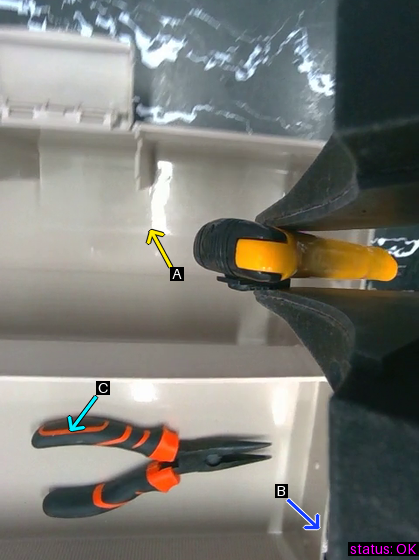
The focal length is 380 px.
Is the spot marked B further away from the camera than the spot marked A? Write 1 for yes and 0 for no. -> 0
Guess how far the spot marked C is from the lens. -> 256 millimetres.
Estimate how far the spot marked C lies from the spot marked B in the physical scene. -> 185 millimetres.
